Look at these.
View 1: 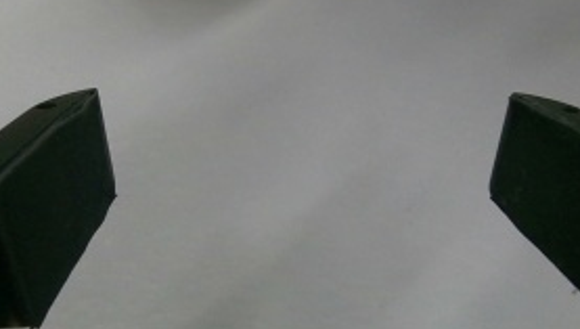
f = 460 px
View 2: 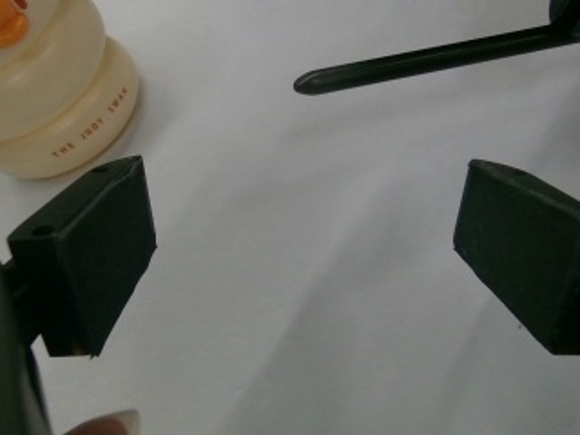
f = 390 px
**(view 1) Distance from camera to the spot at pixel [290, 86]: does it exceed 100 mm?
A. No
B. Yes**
B

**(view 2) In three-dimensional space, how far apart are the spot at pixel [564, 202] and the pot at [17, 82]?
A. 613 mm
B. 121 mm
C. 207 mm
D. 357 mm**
C

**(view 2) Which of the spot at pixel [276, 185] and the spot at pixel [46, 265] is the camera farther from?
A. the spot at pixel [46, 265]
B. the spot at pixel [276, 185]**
B

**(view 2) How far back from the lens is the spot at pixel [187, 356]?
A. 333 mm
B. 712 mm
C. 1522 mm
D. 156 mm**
D

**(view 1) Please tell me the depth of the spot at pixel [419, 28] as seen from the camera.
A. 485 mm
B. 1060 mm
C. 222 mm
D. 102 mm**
C

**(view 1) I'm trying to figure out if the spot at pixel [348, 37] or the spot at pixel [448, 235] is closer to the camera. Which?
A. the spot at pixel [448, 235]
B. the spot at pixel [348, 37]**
A

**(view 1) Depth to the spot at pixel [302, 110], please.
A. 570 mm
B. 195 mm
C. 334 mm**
B

